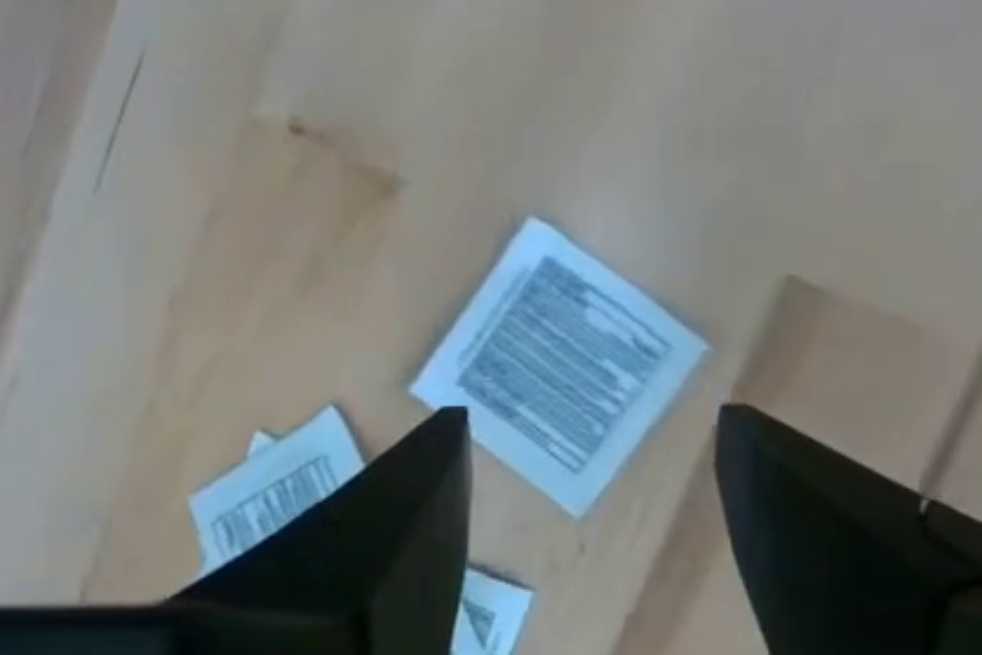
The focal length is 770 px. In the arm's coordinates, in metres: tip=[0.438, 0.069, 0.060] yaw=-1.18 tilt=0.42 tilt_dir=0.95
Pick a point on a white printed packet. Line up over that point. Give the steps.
White printed packet: at (567, 358)
Going straight down, the gripper lands at: (652, 403)
Gap right in the picture ≈ -0.019 m
Gap up in the picture ≈ 0.010 m
Picture right, in the arm's axes = (cos(yaw), sin(yaw)) = (cos(-1.18), sin(-1.18)) = (0.381, -0.925)
Picture up, in the arm's axes = (-sin(yaw), cos(yaw)) = (0.925, 0.381)
Move = gap right * picture right + gap up * picture up = -0.019 * (0.381, -0.925) + 0.010 * (0.925, 0.381) = (0.002, 0.021) m
Target = tip + move = (0.438, 0.069) + (0.002, 0.021) = (0.440, 0.090) m
Length of the move = sqrt(0.002^2 + 0.021^2) = 0.021 m
Lined up already (within 0.02 m)? 0.021 >= 0.02, so no
